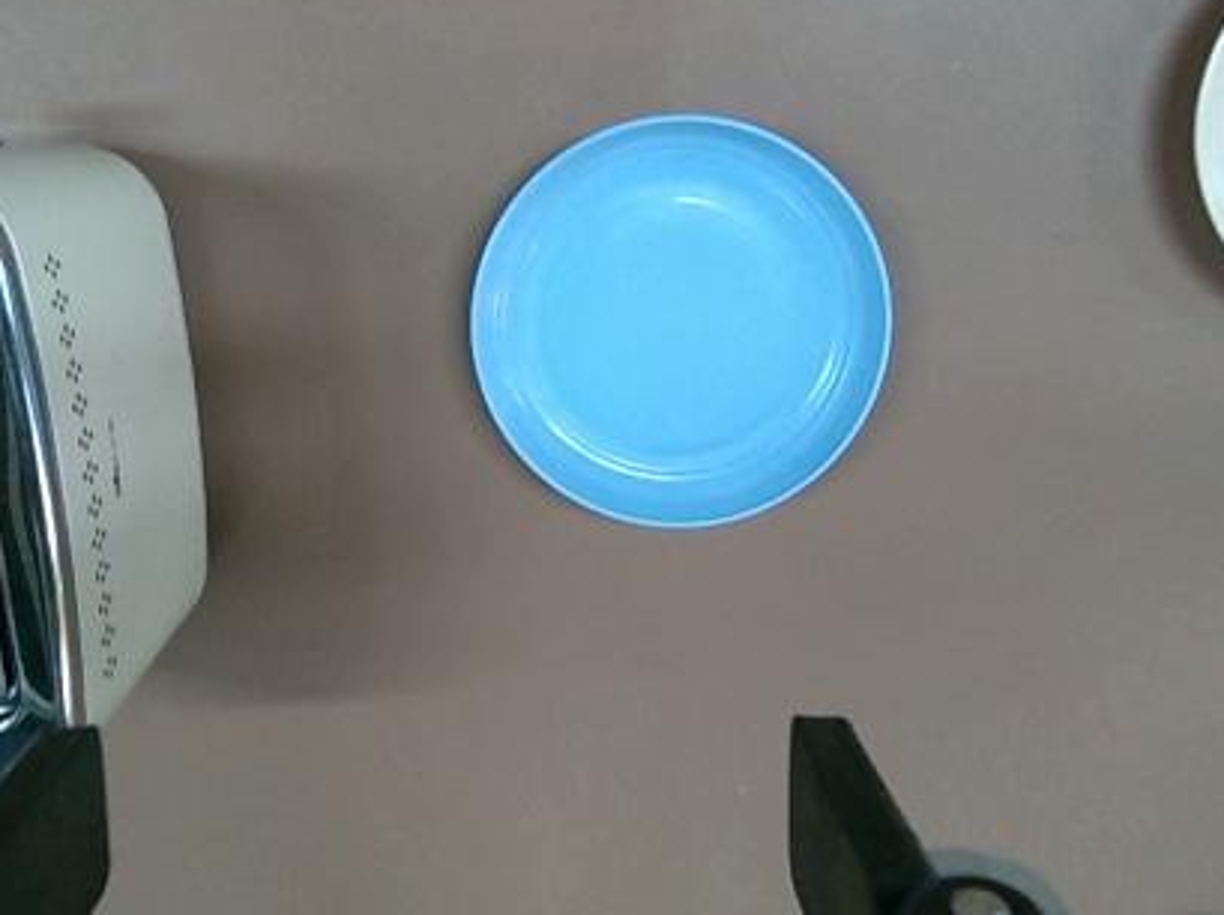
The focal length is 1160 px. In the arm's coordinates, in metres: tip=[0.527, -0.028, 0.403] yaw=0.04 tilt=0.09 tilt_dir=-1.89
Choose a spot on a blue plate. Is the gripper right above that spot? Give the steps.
Blue plate: pixel (683, 315)
Where the gripper would land: (534, 286)
Offset right in the picture ≈ 0.072 m
Offset up in the picture ≈ -0.016 m
Picture right, in the arm's axes = (cos(yaw), sin(yaw)) = (cos(0.04), sin(0.04)) = (0.999, 0.040)
Picture up, in the arm's axes = (-sin(yaw), cos(yaw)) = (-0.040, 0.999)
Move = offset right · picture right + offset up · picture up = 0.072 · (0.999, 0.040) + (-0.016) · (-0.040, 0.999) = (0.073, -0.013) m
New position = tip + move = (0.527, -0.028) + (0.073, -0.013) = (0.600, -0.041) m
Length of the move = √(0.073² + (-0.013)²) = 0.074 m
Lined up (within 0.02 m)? 0.074 ≥ 0.02, so no
